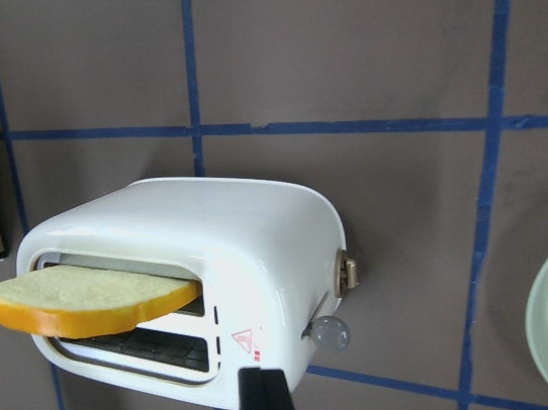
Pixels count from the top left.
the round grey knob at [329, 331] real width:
2.4 centimeters
